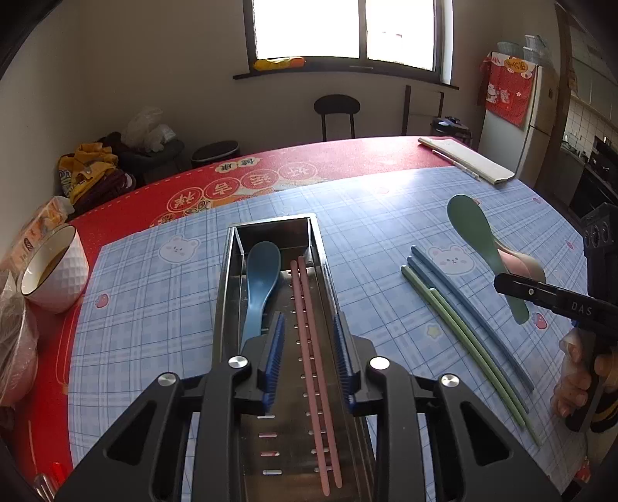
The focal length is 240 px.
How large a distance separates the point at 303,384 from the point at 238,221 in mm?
236

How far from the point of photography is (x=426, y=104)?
48.67 inches

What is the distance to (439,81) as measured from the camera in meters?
1.207

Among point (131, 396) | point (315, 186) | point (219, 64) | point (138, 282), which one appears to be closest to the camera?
point (131, 396)

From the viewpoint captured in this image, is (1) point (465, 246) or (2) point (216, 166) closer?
(1) point (465, 246)

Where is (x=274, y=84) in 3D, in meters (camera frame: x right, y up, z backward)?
(-0.162, 0.854, -0.947)

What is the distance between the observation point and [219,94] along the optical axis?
2.925 feet

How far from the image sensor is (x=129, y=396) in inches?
5.85

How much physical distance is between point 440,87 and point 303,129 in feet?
3.531

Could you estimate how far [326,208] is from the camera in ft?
1.100

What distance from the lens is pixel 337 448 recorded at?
129 millimetres

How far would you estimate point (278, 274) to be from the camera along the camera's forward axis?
230 mm

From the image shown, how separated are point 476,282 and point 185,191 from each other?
1.627ft

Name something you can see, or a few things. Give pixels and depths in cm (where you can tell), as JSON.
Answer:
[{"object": "blue checked mat", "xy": [155, 309], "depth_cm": 22.2}, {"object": "long tray", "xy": [228, 294], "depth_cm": 19.3}, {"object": "white bowl", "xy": [58, 270]}, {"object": "blue spoon", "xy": [261, 282], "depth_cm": 22.3}, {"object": "folded cloth", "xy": [467, 158], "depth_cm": 47.4}, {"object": "red table", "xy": [348, 158], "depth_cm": 46.7}]

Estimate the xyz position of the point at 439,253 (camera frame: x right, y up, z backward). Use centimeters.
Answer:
(16.4, 0.4, -26.3)

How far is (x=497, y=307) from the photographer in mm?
200

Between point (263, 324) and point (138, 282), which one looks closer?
point (263, 324)

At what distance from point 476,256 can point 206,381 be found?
0.321m
